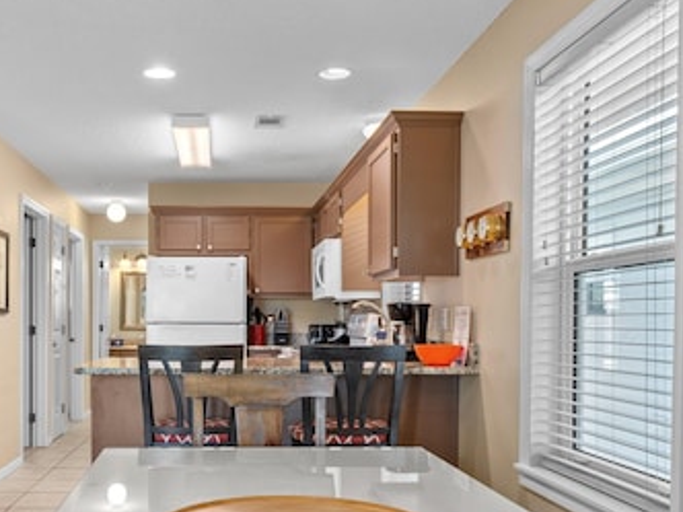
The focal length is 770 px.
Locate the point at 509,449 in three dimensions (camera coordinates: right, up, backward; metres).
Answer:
(0.66, -0.77, -3.11)

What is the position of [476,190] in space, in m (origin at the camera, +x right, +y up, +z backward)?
(0.59, 0.29, -3.59)

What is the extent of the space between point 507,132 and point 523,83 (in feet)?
0.76

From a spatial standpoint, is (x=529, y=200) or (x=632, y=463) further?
(x=529, y=200)

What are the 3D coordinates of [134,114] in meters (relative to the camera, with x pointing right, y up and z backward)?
(-1.25, 0.86, -4.60)

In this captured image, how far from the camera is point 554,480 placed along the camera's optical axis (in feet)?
8.78

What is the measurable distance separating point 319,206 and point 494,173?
3.16 m

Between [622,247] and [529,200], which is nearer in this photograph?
[622,247]

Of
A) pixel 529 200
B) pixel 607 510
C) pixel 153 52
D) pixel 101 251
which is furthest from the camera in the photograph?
pixel 101 251

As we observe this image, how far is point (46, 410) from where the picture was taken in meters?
6.46

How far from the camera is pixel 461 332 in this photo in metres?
3.69

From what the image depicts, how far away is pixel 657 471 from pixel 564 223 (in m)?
0.93

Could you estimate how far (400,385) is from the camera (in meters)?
3.13

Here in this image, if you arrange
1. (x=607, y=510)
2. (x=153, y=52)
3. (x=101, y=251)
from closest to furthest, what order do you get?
(x=607, y=510)
(x=153, y=52)
(x=101, y=251)

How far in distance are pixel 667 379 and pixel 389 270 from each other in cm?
181

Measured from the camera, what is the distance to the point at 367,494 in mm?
1364

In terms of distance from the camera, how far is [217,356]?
3.07 m

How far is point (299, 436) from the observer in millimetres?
3357

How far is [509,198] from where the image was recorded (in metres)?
3.22

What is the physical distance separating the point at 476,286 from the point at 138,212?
18.8 feet

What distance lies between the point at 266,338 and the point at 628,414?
4.87 m

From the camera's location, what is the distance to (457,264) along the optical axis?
3.82 m

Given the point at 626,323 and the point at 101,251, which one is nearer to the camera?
the point at 626,323
